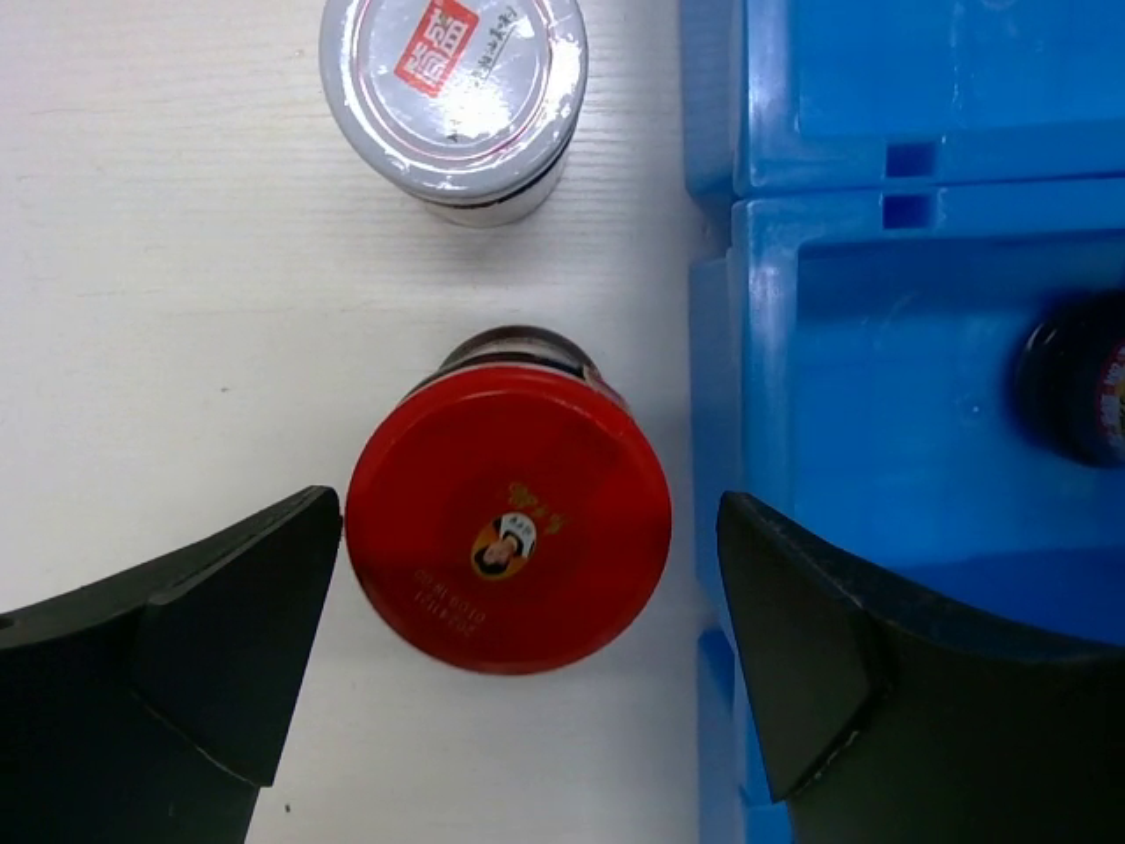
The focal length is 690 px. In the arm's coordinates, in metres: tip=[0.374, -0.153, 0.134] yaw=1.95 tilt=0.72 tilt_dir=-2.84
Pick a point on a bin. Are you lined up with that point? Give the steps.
Bin: pixel (879, 387)
Where the gripper would land if lowered straight down: (524, 506)
Error right in the image ≈ 0.141 m
Error up in the image ≈ 0.013 m
Image right, in the arm's axes = (cos(yaw), sin(yaw)) = (cos(1.95), sin(1.95)) = (-0.370, 0.929)
Image up, in the arm's axes = (-sin(yaw), cos(yaw)) = (-0.929, -0.370)
Move = error right × image right + error up × image up = 0.141 × (-0.370, 0.929) + 0.013 × (-0.929, -0.370) = (-0.064, 0.126) m
Goal = tip + move = (0.374, -0.153) + (-0.064, 0.126) = (0.310, -0.027) m
Distance to move = √((-0.064)² + 0.126²) = 0.141 m
Lined up (within 0.02 m)? 0.141 ≥ 0.02, so no
